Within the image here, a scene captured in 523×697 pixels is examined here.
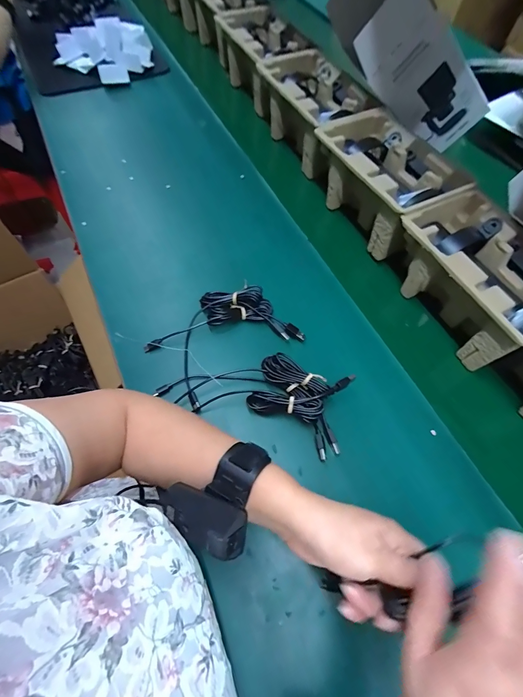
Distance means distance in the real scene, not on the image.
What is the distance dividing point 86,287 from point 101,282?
320mm

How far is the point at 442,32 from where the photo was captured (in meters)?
0.478

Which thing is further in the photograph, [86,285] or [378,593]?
[86,285]

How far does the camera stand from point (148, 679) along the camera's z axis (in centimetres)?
16.2

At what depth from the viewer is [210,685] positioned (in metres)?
0.185

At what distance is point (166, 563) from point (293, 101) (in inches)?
26.74

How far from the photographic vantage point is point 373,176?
0.477 metres

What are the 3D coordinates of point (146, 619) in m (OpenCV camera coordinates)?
(-0.061, 0.144, 0.172)

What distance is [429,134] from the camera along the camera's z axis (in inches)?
24.35

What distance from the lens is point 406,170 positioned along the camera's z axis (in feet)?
1.700

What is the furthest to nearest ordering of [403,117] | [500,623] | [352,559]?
[403,117], [352,559], [500,623]

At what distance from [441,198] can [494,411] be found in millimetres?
315

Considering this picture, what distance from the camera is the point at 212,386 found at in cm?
42.9

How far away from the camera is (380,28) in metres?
0.468

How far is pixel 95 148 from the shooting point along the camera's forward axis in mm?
710

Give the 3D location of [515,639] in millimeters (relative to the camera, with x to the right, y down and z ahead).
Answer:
(126, 144, 160)

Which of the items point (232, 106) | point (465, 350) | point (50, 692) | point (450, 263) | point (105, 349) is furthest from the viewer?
point (105, 349)

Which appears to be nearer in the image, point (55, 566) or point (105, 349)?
point (55, 566)

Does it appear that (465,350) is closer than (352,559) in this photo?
No

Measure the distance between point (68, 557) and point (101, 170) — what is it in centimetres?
82.8

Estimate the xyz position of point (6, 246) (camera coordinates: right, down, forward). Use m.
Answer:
(-0.600, -0.240, 0.761)

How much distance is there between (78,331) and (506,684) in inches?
43.86

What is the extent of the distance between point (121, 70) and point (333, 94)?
18.80 inches
